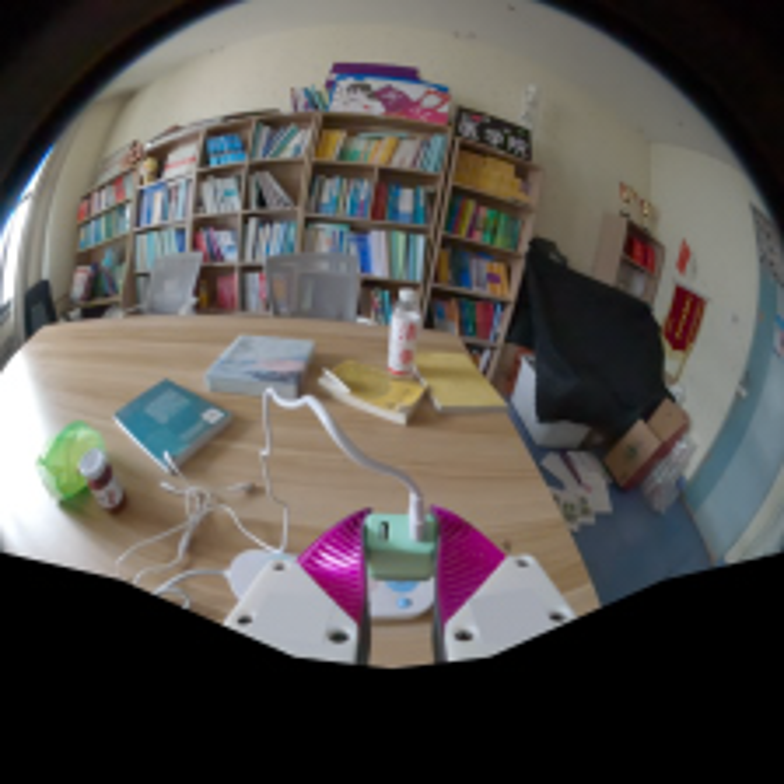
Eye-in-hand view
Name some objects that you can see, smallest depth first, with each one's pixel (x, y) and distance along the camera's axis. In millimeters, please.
1. white cable: [197, 498], 356 mm
2. teal book: [173, 421], 450 mm
3. light blue book: [253, 365], 609 mm
4. yellow book: [372, 390], 631 mm
5. white plastic bottle: [404, 327], 647 mm
6. yellow book: [453, 383], 723 mm
7. gray chair: [302, 285], 1355 mm
8. yellow book: [386, 152], 1415 mm
9. gray chair: [173, 278], 1486 mm
10. wooden bookshelf: [523, 204], 1608 mm
11. black cloth: [600, 362], 1615 mm
12. cardboard box: [565, 432], 1696 mm
13. wooden bookshelf: [610, 264], 1825 mm

